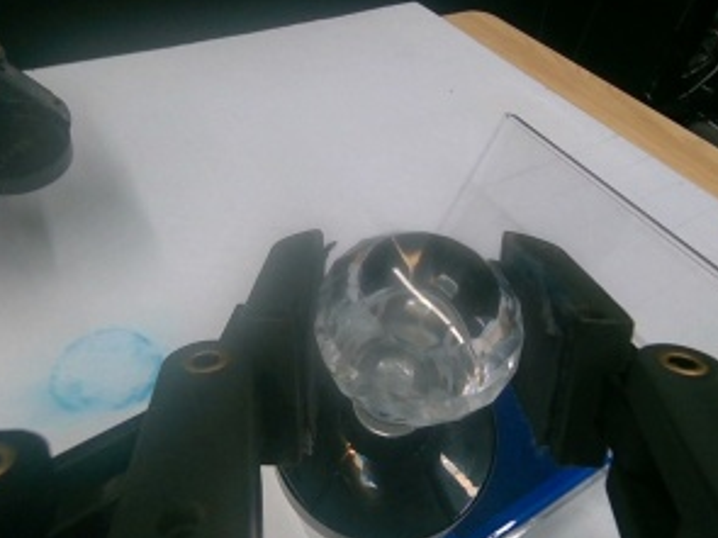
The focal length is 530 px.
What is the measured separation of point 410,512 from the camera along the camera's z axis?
9.7 cm

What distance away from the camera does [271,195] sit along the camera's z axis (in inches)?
13.13

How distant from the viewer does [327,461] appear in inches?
3.90

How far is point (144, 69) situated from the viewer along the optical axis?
0.428 metres

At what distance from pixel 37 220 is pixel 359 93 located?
0.247 m

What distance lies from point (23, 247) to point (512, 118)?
0.267 m

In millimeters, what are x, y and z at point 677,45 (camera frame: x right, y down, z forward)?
(959, -673, 1551)

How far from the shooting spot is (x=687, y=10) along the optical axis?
51.53 inches

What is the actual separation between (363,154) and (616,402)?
12.27 inches

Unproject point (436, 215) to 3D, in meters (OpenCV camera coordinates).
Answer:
(0.049, -0.034, 0.333)

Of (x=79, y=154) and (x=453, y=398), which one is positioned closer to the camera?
(x=453, y=398)

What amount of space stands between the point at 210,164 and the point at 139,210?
58mm

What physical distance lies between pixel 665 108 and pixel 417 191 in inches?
67.35

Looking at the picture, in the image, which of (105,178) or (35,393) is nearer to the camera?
(35,393)

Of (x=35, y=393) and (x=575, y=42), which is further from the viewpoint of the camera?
(x=575, y=42)

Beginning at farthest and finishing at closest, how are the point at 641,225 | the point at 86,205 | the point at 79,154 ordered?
the point at 79,154, the point at 86,205, the point at 641,225

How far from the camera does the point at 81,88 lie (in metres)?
0.401

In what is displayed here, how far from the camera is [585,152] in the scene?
15.41 inches

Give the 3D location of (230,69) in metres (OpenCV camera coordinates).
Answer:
(-0.107, -0.166, 0.437)

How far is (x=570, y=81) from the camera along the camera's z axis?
50.3 centimetres

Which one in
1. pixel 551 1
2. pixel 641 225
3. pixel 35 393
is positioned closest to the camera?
pixel 641 225

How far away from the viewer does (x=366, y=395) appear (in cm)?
8.3

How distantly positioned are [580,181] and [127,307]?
22.4 cm
